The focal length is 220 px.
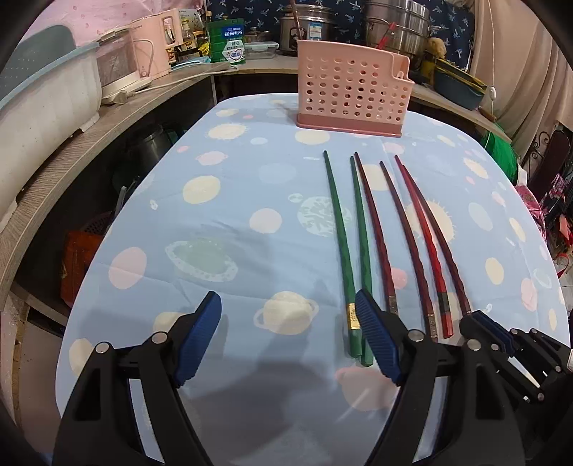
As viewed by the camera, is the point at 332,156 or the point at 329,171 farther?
the point at 332,156

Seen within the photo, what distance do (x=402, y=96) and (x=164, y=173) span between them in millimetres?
374

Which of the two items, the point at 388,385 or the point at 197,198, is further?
the point at 197,198

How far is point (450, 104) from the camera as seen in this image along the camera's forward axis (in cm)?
49.1

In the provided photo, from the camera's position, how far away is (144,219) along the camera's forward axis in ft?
0.668

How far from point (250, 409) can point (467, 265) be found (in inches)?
9.00

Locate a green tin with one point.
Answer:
(227, 41)

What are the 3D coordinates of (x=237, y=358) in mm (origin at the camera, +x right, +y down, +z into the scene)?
(-33, 84, 128)

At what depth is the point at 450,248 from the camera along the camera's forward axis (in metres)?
0.179

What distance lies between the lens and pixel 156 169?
0.858 ft

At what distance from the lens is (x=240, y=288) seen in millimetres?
161

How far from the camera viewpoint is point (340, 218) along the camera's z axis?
201mm

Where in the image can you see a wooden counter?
[107,118]

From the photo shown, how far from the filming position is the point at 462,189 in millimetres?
238

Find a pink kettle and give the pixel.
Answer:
(156, 41)

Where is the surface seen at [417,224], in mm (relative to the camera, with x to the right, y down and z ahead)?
(135, -9, 199)

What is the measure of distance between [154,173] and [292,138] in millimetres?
203

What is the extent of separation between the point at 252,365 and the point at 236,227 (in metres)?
0.119

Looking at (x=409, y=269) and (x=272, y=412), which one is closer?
(x=272, y=412)

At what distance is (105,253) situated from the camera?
176mm

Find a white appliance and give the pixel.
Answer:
(118,68)
